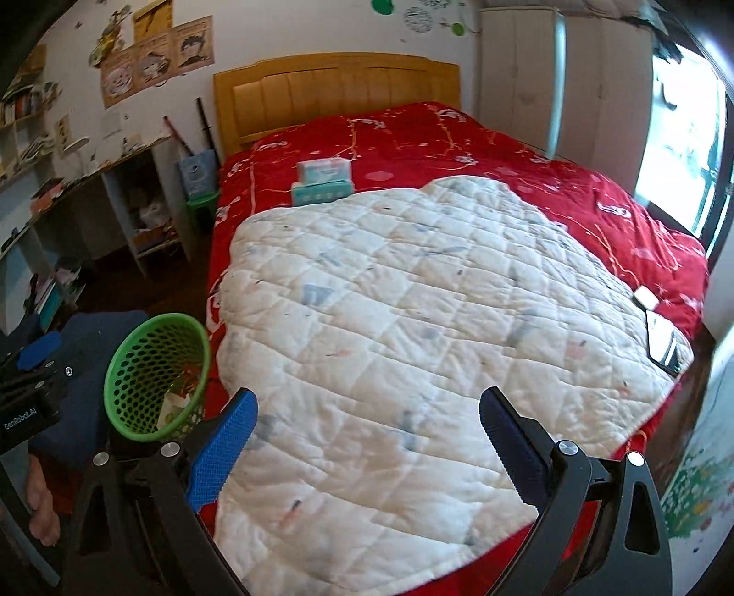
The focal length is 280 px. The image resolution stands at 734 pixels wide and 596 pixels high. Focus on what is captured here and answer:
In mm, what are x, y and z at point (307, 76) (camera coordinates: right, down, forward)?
(-366, -1472, 1280)

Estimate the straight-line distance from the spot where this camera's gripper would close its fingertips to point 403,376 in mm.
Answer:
160

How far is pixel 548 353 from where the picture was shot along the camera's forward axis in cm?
28.0

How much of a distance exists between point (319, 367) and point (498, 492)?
215 millimetres

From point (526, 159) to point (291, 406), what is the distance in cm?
151.0

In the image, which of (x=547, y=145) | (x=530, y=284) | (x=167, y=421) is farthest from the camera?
(x=547, y=145)

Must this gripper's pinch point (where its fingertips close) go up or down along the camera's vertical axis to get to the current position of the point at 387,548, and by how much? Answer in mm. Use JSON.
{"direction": "down", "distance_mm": 128}

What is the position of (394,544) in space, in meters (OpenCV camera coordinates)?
(0.020, 0.163, 0.148)

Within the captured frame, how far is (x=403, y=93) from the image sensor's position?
5.038 ft

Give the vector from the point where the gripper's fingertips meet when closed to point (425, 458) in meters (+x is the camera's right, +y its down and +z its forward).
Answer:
(0.049, 0.086, 0.081)

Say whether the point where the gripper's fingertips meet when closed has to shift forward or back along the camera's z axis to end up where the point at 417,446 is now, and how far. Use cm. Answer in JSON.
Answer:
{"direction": "forward", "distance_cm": 9.3}

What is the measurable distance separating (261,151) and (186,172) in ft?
1.997

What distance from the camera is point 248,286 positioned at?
0.392 m

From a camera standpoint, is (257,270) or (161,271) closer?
(257,270)

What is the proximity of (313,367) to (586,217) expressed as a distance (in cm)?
89.7

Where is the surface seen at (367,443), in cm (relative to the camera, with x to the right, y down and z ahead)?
(0.1, 11.6, 23.1)

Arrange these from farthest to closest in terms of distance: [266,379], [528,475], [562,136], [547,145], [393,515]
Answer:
[547,145], [562,136], [266,379], [393,515], [528,475]

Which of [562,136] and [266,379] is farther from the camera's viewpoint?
[562,136]

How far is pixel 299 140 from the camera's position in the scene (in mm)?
1236

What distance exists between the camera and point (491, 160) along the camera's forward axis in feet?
3.502

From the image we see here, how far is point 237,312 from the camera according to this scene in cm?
36.7

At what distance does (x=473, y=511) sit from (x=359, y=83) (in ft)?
6.835

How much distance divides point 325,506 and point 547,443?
19.0cm

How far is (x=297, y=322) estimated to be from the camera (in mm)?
335

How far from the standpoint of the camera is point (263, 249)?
0.474 m

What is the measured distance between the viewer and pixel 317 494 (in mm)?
201
